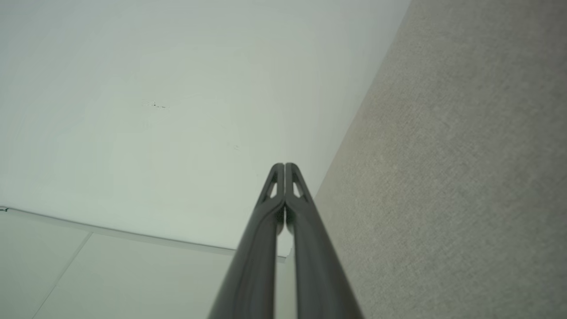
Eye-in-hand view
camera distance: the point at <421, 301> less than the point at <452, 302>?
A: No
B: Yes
A

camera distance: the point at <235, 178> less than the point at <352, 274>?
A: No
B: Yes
A

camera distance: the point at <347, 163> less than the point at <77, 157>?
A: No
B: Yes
B

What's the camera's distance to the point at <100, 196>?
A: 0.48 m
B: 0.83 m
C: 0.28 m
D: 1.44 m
B

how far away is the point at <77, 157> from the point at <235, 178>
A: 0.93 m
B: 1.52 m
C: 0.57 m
C

